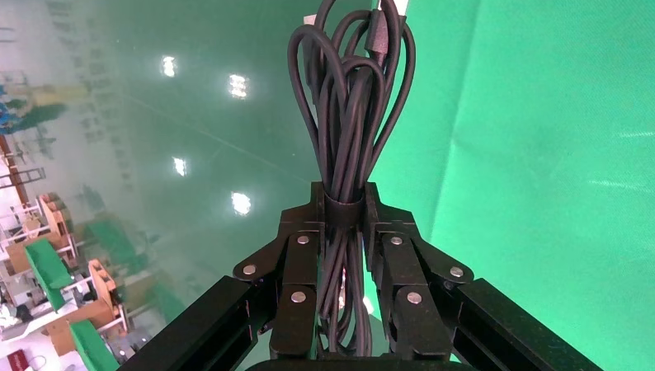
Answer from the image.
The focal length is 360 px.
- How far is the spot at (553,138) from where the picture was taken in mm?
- 306 millimeters
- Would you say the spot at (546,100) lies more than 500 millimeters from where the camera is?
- no
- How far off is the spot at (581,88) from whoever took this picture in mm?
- 284 millimeters
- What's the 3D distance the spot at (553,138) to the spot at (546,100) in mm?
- 32 millimeters
